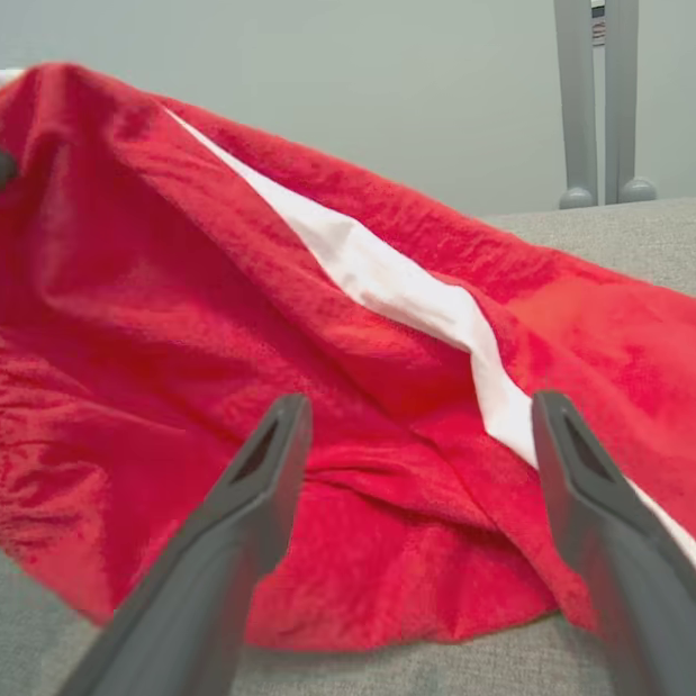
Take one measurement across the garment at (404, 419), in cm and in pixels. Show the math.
Real size ≈ 15.8 cm
Endpoints: (331, 651), (468, 217)
Size in the image = √((468 − 331)² + (651 − 217)²) = 455 px
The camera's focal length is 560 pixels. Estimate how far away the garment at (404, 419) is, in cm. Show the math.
Distance from the camera = focal length × real size / size in the image = 560 × 15.8 / 455 = 19.4 cm
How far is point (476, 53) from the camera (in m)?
0.60
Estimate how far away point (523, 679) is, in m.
0.16
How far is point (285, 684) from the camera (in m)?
0.17
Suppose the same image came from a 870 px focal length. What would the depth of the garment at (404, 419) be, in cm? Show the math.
Distance from the camera = focal length × real size / size in the image = 870 × 15.8 / 455 = 30.2 cm
